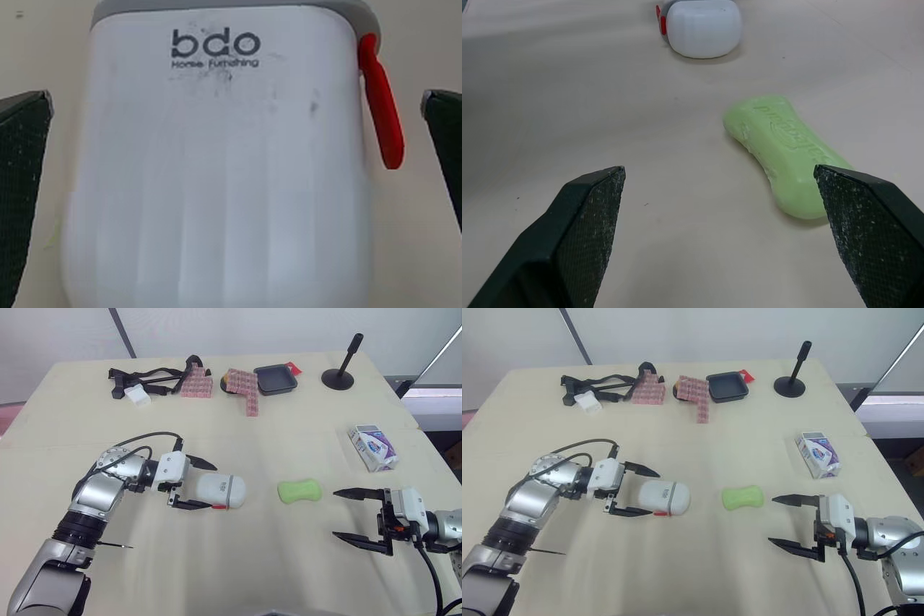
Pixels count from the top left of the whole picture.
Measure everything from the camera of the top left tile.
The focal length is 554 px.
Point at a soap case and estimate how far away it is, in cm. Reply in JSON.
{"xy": [223, 178], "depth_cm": 11.6}
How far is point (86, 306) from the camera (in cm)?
11.4
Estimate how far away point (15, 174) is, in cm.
8.9
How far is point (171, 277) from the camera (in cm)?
10.8
